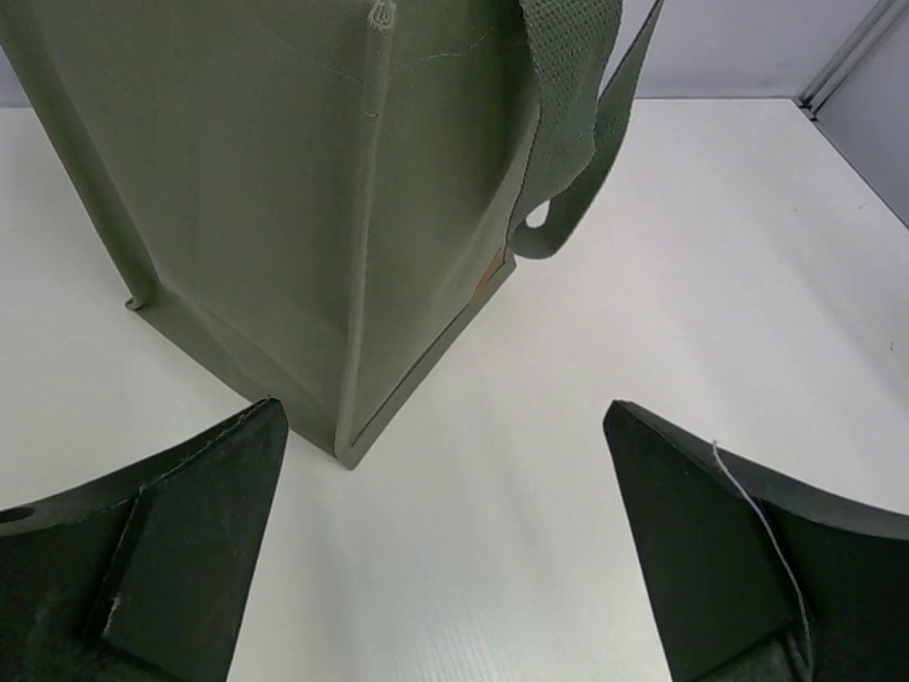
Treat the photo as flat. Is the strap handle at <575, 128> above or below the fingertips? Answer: above
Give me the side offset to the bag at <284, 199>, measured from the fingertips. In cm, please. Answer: 6.8 left
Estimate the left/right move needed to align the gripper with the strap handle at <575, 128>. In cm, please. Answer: 4.8 right
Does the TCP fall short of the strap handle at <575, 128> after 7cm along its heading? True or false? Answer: true
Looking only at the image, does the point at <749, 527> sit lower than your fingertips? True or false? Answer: true
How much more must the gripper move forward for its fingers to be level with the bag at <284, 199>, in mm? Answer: 106
